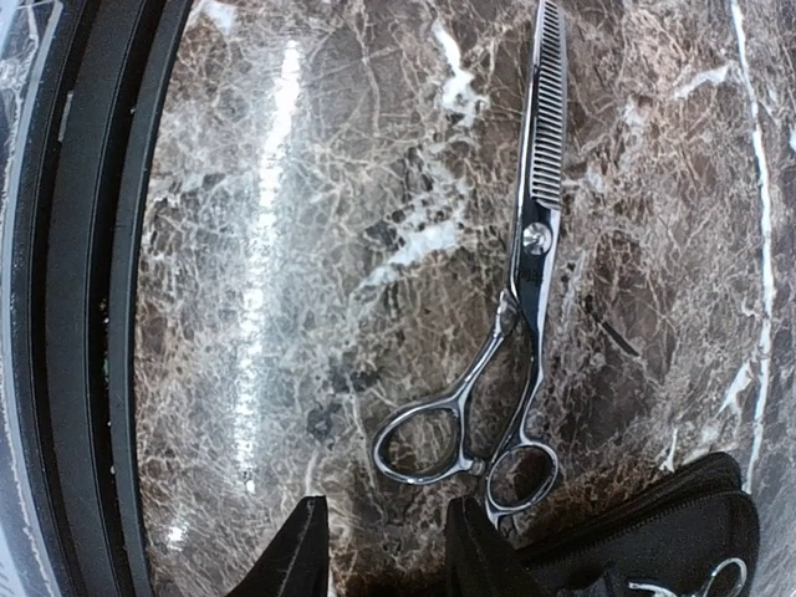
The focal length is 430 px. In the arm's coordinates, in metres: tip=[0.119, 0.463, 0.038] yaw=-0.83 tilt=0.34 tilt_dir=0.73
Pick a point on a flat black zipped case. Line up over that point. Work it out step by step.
Flat black zipped case: at (672, 529)
Going straight down, the gripper lands at: (388, 471)
Error right in the image ≈ 0.101 m
Error up in the image ≈ -0.032 m
Image right, in the arm's axes = (cos(yaw), sin(yaw)) = (cos(-0.83), sin(-0.83)) = (0.675, -0.738)
Image up, in the arm's axes = (-sin(yaw), cos(yaw)) = (0.738, 0.675)
Move = error right × image right + error up × image up = 0.101 × (0.675, -0.738) + (-0.032) × (0.738, 0.675) = (0.045, -0.096) m
New position = tip + move = (0.119, 0.463) + (0.045, -0.096) = (0.164, 0.367) m
Length of the move = √(0.045² + (-0.096)²) = 0.106 m
Lined up before the move (within 0.02 m)? 0.106 ≥ 0.02, so no
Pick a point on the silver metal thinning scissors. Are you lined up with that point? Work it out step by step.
Silver metal thinning scissors: at (535, 243)
Going straight down, the gripper lands at: (388, 471)
Error right in the image ≈ 0.040 m
Error up in the image ≈ 0.065 m
Image right, in the arm's axes = (cos(yaw), sin(yaw)) = (cos(-0.83), sin(-0.83)) = (0.675, -0.738)
Image up, in the arm's axes = (-sin(yaw), cos(yaw)) = (0.738, 0.675)
Move = error right × image right + error up × image up = 0.040 × (0.675, -0.738) + 0.065 × (0.738, 0.675) = (0.075, 0.014) m
New position = tip + move = (0.119, 0.463) + (0.075, 0.014) = (0.194, 0.477) m
Length of the move = √(0.075² + 0.014²) = 0.076 m
Lined up (within 0.02 m)? 0.076 ≥ 0.02, so no
